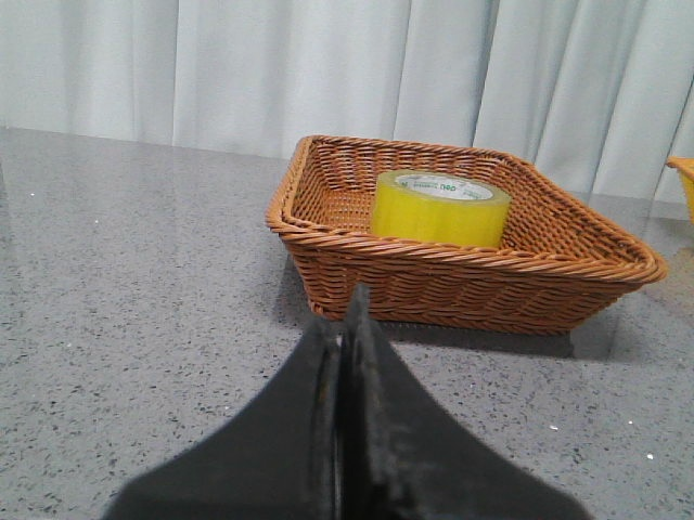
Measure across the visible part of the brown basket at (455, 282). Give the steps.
Physical size ~ 24.0 cm
Opposite edges: (266, 222), (654, 252)
Size in the image = sqrt((654 - 266)**2 + (252 - 222)**2) = 389 px
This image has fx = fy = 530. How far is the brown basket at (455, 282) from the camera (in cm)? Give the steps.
Depth = focal length * physical size / size in the image = 530 * 24.0 / 389 = 32.7 cm
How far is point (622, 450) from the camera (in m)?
0.255
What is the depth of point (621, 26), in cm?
73.0
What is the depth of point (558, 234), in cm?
42.6
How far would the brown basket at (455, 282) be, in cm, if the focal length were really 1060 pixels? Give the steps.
Depth = focal length * physical size / size in the image = 1060 * 24.0 / 389 = 65.4 cm
